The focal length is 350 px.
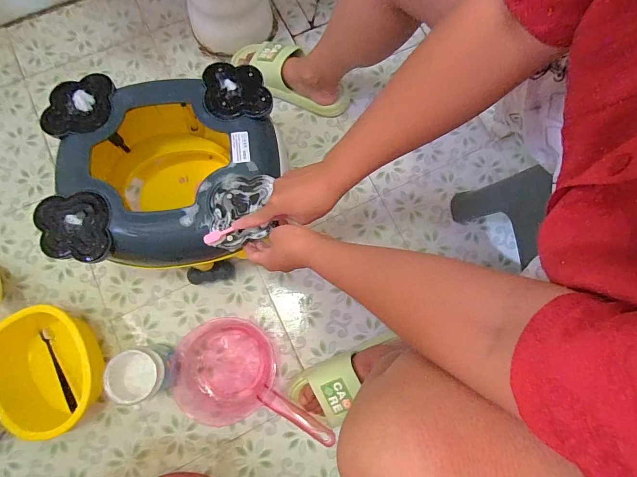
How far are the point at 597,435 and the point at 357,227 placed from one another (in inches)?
23.59

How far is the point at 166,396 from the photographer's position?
0.660m

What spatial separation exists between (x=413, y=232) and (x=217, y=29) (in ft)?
2.053

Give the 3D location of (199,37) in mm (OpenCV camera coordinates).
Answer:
(-276, -468, 809)

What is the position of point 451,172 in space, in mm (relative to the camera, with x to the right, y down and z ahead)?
(299, -147, 781)

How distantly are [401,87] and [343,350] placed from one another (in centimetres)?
51.3

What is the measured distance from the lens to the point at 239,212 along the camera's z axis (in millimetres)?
499

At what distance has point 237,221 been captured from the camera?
0.467 metres

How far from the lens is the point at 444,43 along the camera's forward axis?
279 millimetres

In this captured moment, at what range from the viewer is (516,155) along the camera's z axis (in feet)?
2.587

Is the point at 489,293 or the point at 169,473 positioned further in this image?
the point at 169,473

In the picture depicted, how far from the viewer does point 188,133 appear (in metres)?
0.699

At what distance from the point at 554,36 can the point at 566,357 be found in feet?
0.673

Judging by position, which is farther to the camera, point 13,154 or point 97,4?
point 97,4

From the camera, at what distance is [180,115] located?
69.2cm

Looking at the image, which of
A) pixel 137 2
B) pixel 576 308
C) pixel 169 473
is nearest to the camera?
pixel 576 308

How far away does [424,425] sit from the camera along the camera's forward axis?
21.9 centimetres

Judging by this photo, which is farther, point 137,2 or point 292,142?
point 137,2

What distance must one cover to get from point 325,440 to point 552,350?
475mm

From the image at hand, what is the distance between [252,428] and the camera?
652mm

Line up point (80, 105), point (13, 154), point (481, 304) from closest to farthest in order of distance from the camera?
point (481, 304) → point (80, 105) → point (13, 154)

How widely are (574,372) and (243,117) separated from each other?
1.665ft

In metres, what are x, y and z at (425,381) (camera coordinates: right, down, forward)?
(0.074, 0.099, 0.240)
